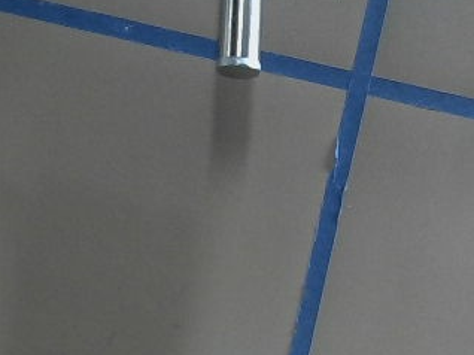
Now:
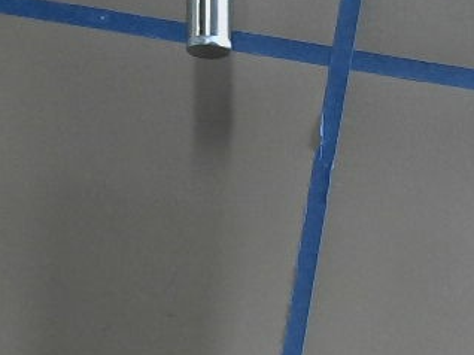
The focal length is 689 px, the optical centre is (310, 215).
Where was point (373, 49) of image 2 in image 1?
[391, 77]
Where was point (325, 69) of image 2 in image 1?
[344, 93]
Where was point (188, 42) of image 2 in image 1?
[219, 61]
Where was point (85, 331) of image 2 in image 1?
[91, 339]
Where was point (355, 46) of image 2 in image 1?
[374, 73]
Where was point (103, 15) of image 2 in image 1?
[127, 26]
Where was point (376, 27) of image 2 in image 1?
[395, 55]
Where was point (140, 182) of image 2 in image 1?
[155, 193]
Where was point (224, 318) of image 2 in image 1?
[230, 332]
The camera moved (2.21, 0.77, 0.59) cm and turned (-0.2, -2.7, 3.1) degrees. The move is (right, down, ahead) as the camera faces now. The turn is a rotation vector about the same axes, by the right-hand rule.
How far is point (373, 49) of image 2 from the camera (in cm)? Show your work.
In image 1: (391, 77)
Lens distortion: small
Without the rotation = (391, 77) rotated by (0.2, 2.7, -3.1) degrees = (416, 69)
Parallax in x = 416 - 373 = 43 px
Pixels from centre = 416 - 310 = 106 px
Depth = (focal length * move right - pixels from centre * move ahead) / parallax = (689 * 2.21 - 106 * 0.59) / 43 = (1522.69 - 62.54) / 43 = 1460.15 / 43 = 34.0 cm
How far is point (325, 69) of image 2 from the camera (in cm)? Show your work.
In image 1: (344, 93)
Lens distortion: small
Without the rotation = (344, 93) rotated by (0.2, 2.7, -3.1) degrees = (370, 88)
Parallax in x = 370 - 325 = 45 px
Pixels from centre = 370 - 310 = 60 px
Depth = (focal length * move right - pixels from centre * move ahead) / parallax = (689 * 2.21 - 60 * 0.59) / 45 = (1522.69 - 35.4) / 45 = 1487.29 / 45 = 33.1 cm
